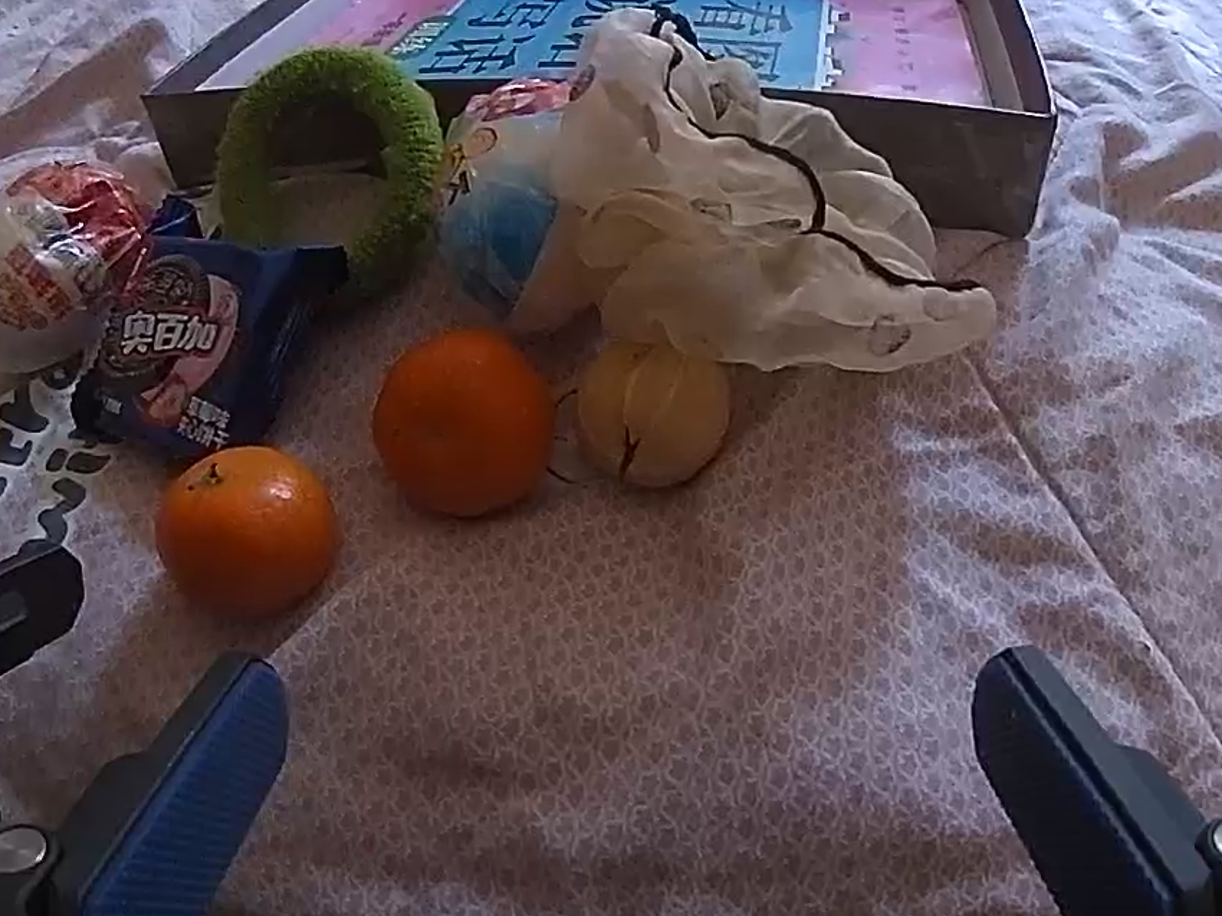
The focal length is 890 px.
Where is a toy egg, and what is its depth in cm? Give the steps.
Pixel: (656, 413)
Endpoints: (577, 409), (727, 423)
Apparent size = √((727 - 577)² + (423 - 409)²) = 151 px
True size ≈ 3.1 cm
Depth = focal length × true size / apparent size = 890 × 3.1 / 151 = 18.3 cm
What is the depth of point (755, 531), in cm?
17.6
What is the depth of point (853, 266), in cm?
16.0
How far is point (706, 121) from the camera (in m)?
0.17
